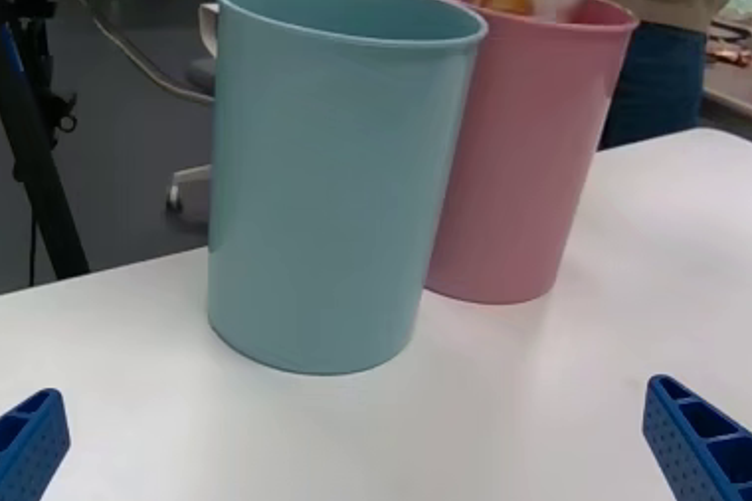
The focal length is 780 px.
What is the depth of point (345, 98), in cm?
36.7
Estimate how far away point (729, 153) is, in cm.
97.4
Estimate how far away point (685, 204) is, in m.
0.79
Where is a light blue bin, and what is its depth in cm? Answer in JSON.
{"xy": [335, 135], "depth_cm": 37.8}
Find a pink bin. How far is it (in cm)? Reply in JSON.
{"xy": [535, 113], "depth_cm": 48.2}
